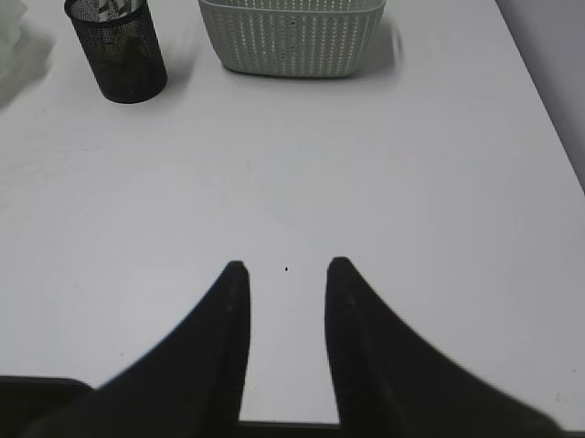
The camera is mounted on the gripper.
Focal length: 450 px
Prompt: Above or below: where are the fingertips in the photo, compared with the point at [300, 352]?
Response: above

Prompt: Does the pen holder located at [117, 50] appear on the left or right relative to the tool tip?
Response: left

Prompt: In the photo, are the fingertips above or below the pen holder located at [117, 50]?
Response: below

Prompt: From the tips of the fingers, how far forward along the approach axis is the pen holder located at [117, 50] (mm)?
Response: about 375 mm

